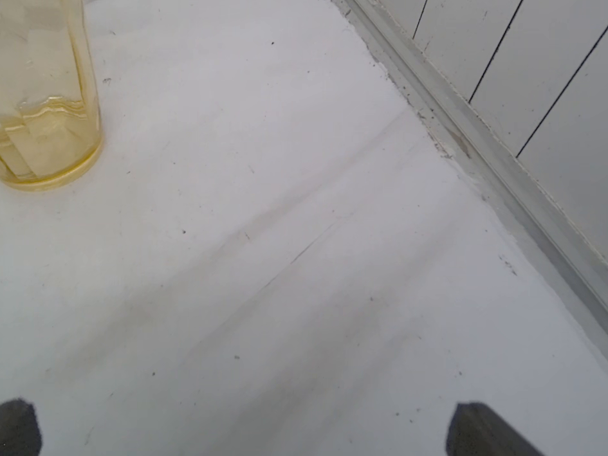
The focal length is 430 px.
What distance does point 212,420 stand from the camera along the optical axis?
0.532 feet

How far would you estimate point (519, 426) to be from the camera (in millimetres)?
179

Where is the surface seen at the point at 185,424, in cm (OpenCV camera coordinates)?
(-4.4, 6.5, 16.0)

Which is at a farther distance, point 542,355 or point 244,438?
point 542,355

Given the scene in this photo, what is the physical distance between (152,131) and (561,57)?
24.1cm

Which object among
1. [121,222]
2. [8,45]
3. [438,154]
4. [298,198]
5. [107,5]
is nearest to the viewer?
[8,45]

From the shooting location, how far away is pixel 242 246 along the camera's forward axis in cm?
20.1

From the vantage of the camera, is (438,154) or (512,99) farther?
(512,99)

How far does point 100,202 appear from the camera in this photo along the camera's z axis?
0.664ft

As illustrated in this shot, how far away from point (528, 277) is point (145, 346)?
171 mm

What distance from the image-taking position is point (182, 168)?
220mm

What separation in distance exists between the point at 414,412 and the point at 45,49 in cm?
19.1

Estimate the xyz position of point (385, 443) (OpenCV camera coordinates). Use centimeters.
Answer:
(2.7, 7.0, 16.8)

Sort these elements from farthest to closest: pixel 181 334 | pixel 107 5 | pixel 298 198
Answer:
pixel 107 5
pixel 298 198
pixel 181 334

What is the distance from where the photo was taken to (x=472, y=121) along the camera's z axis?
32.4 cm

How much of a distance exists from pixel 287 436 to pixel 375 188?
11.9 centimetres

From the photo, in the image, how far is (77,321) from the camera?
0.565 feet

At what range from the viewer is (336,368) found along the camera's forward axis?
0.587 ft

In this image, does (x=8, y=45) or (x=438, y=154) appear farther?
(x=438, y=154)

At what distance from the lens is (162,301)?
7.15 inches

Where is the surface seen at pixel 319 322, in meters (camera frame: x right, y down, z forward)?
(0.005, 0.036, 0.188)

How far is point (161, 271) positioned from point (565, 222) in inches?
9.72

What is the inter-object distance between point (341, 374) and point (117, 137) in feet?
0.526
